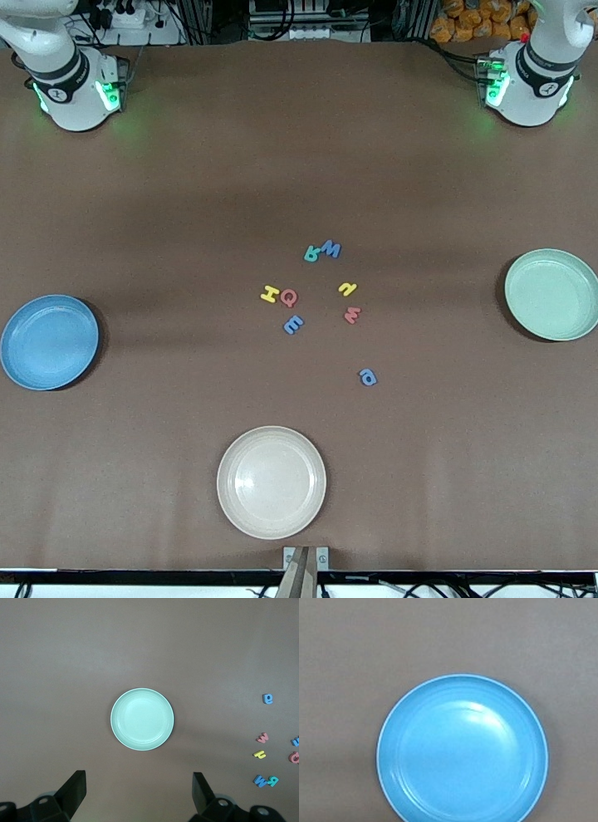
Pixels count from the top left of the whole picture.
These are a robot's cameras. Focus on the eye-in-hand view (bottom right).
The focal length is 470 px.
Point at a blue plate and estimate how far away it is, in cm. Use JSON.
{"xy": [462, 758], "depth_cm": 55.7}
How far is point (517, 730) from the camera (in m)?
0.551
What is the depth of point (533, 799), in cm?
54.2
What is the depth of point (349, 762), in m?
0.570
